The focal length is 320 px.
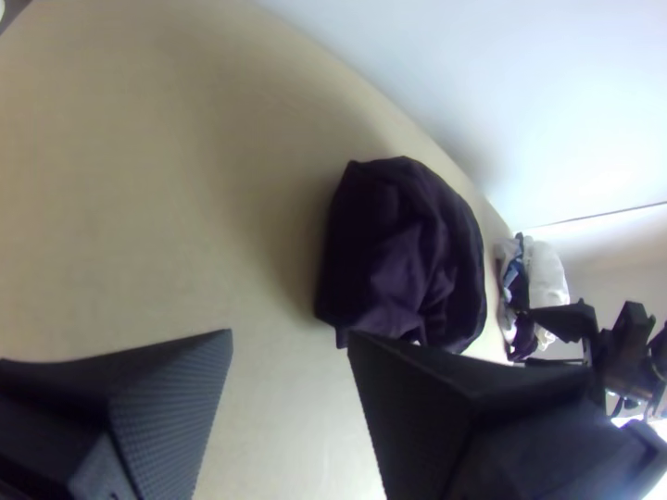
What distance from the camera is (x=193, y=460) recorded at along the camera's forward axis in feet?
0.233

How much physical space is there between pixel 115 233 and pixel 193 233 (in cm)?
6.4

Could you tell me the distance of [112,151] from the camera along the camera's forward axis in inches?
7.71

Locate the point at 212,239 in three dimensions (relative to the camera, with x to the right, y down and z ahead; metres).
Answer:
(-0.099, -0.009, 0.250)

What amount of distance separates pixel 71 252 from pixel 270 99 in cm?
25.1

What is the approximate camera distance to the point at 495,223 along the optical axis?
2.624ft

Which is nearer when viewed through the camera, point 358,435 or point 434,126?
point 358,435

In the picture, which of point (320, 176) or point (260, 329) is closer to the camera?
point (260, 329)

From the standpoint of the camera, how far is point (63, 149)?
0.546ft

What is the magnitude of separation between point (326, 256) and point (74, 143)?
25.7cm

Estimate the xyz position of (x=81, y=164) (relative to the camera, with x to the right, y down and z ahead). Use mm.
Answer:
(-184, -66, 177)

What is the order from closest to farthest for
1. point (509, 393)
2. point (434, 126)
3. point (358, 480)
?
point (509, 393) → point (358, 480) → point (434, 126)

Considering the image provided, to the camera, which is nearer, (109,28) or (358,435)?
(109,28)

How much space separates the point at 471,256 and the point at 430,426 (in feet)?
1.362

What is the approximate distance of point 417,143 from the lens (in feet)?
1.761

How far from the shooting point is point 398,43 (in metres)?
0.483

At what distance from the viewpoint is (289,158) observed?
0.321 m

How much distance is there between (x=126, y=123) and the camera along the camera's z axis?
20.5 cm

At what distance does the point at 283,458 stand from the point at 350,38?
0.626 metres

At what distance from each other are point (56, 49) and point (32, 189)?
0.453ft

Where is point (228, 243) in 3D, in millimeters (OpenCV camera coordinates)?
(-88, -6, 259)

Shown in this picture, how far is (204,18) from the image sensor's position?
0.269m

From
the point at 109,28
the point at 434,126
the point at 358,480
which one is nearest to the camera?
the point at 109,28
